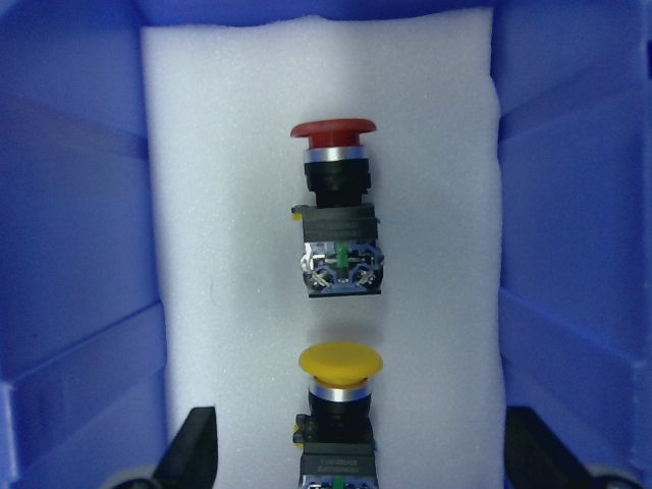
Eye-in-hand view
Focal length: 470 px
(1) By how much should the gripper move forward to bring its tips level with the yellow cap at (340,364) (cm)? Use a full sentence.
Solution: The approach-axis offset between the TCP and the yellow cap at (340,364) is 5.1 cm.
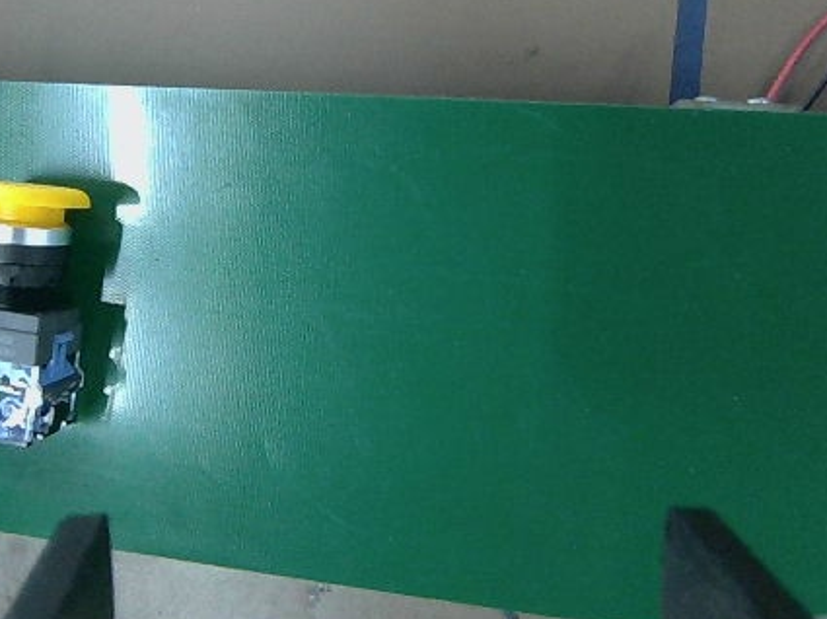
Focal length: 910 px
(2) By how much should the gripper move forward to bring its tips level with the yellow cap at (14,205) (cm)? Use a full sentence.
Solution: The approach-axis offset between the TCP and the yellow cap at (14,205) is 13.1 cm.
